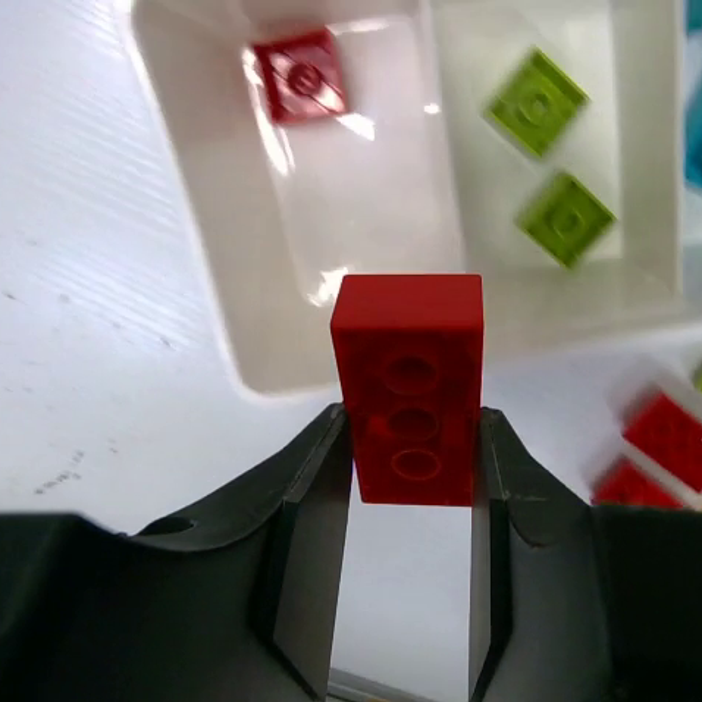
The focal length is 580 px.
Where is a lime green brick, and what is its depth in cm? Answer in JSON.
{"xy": [536, 103], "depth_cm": 24.0}
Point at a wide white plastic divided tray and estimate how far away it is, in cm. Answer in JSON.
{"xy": [406, 184], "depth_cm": 27.0}
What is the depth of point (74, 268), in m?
0.28
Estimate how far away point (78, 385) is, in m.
0.30
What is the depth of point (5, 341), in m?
0.29
